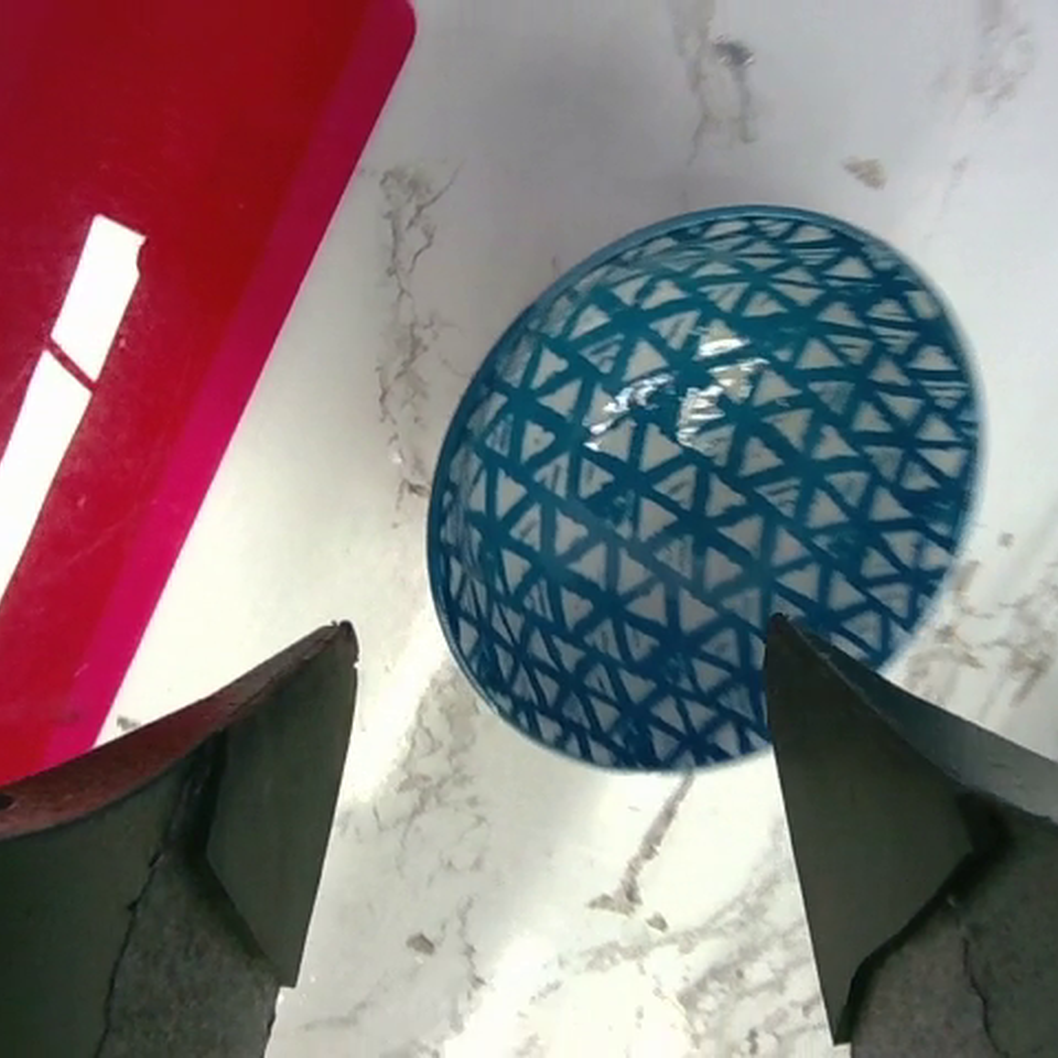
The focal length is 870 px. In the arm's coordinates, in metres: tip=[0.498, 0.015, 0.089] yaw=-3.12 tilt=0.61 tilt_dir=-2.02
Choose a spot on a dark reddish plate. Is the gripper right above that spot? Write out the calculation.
Dark reddish plate: pixel (98, 186)
Spot straight below the gripper: (503, 557)
Error right in the image ≈ -0.071 m
Error up in the image ≈ 0.076 m
Image right, in the arm's axes = (cos(yaw), sin(yaw)) = (cos(-3.12), sin(-3.12)) = (-1.000, -0.022)
Image up, in the arm's axes = (-sin(yaw), cos(yaw)) = (0.022, -1.000)
Move = error right × image right + error up × image up = -0.071 × (-1.000, -0.022) + 0.076 × (0.022, -1.000) = (0.073, -0.074) m
Goal = tip + move = (0.498, 0.015) + (0.073, -0.074) = (0.571, -0.059) m
Distance to move = √(0.073² + (-0.074)²) = 0.104 m
Lined up (within 0.02 m)? 0.104 ≥ 0.02, so no
